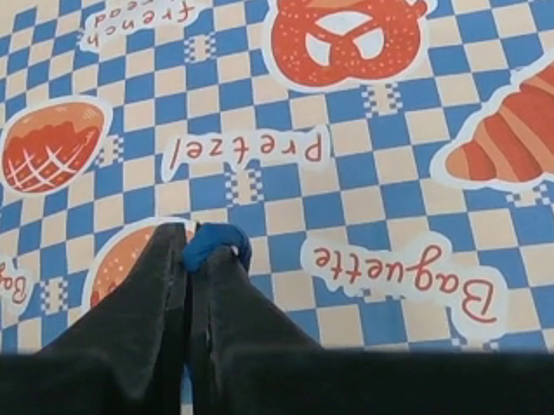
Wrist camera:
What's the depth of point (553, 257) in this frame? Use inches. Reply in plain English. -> The distance between the lens and point (553, 257) is 7.5 in.
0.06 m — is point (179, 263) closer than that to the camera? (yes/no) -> No
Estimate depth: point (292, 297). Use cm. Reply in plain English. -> The distance between the lens and point (292, 297) is 19.7 cm.
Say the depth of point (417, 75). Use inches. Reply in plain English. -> The distance from the camera to point (417, 75) is 8.6 in.
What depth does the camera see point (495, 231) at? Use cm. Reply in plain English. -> In this image, the depth of point (495, 231) is roughly 19.6 cm.
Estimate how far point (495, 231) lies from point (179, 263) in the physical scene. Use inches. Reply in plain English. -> The estimated distance from point (495, 231) to point (179, 263) is 4.3 in.
